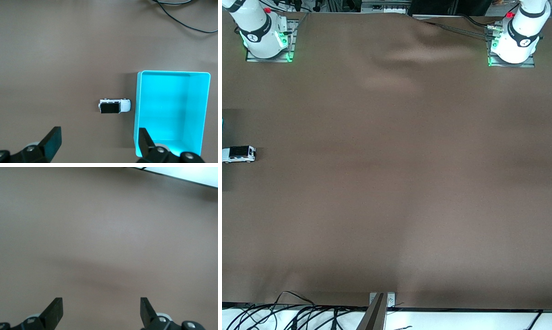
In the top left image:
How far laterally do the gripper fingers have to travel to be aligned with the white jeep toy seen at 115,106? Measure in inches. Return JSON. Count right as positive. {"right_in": 1.4}
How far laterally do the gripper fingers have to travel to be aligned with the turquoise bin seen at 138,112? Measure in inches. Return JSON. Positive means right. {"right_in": 4.6}
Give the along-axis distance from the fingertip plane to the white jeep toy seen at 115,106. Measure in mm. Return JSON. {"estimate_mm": 342}
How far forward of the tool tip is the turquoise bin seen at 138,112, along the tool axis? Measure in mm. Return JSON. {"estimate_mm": 303}
